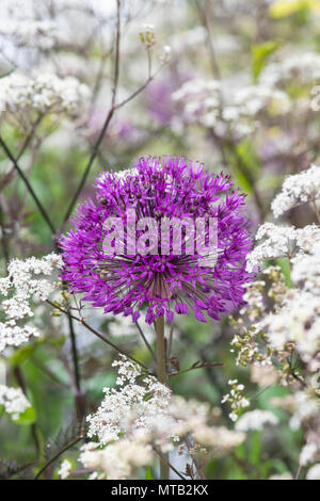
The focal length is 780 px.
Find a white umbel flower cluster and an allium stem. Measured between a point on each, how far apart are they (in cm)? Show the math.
White umbel flower cluster: pixel (146, 424), depth ~ 36.1 cm
Allium stem: pixel (161, 378), depth ~ 39.1 cm
Offset in the image plane ~ 1.8 cm
Depth offset = 39.1 - 36.1 = 3.0 cm
Total distance = sqrt(offset in the image plane**2 + depth offset**2) = sqrt(1.8**2 + 3.0**2) = 3.5 cm
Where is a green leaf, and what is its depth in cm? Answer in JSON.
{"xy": [261, 57], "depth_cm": 60.0}
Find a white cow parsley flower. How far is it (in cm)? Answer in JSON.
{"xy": [256, 420], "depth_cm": 37.6}
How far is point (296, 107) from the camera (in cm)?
67.9
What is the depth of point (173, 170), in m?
0.403
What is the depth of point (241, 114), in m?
0.637
